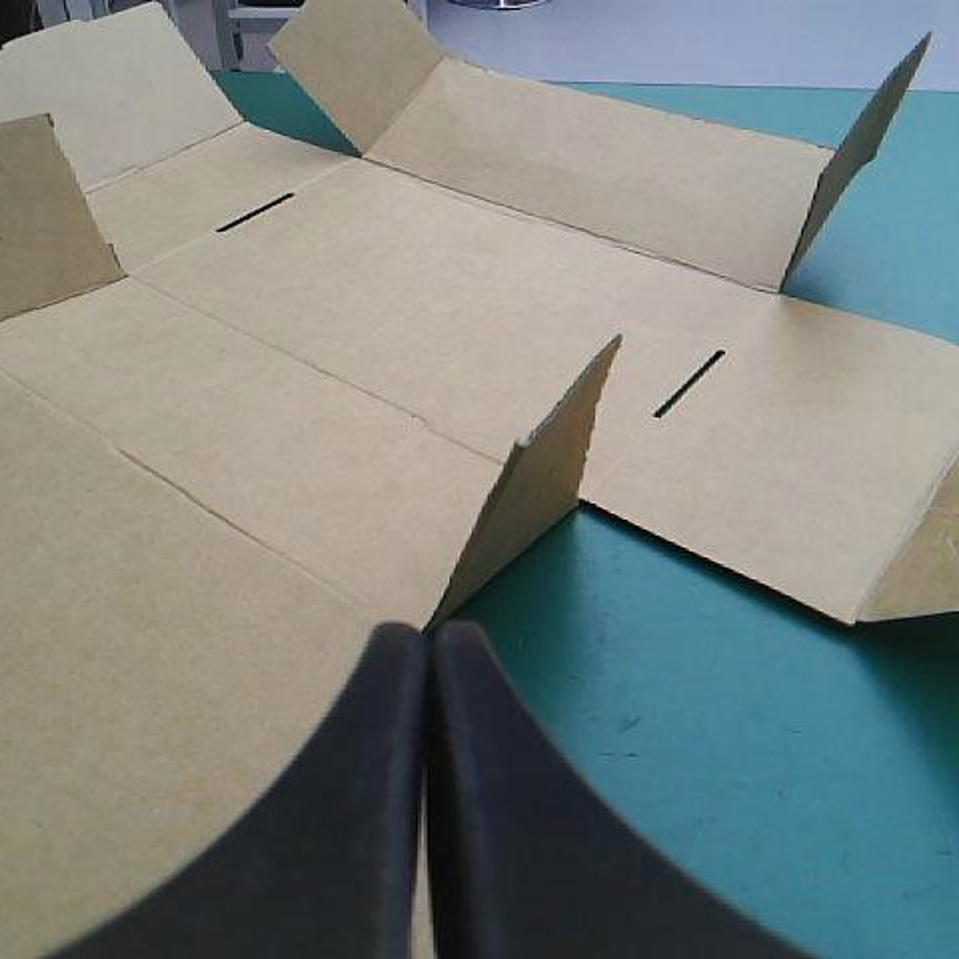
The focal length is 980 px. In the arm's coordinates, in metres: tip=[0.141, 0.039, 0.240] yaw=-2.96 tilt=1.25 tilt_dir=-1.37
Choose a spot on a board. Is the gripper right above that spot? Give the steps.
Board: at (376, 340)
Spot straight below the gripper: below the picture
Gap right in the picture: about -0.029 m
Gap up in the picture: about 0.315 m
Picture right, in the arm's axes = (cos(yaw), sin(yaw)) = (cos(-2.96), sin(-2.96)) = (-0.984, -0.181)
Picture up, in the arm's axes = (-sin(yaw), cos(yaw)) = (0.181, -0.984)
Move = gap right * picture right + gap up * picture up = -0.029 * (-0.984, -0.181) + 0.315 * (0.181, -0.984) = (0.086, -0.305) m
New position = tip + move = (0.141, 0.039) + (0.086, -0.305) = (0.227, -0.266) m
Distance to move = sqrt(0.086^2 + (-0.305)^2) = 0.317 m
Lined up (within 0.02 m)? 0.317 >= 0.02, so no
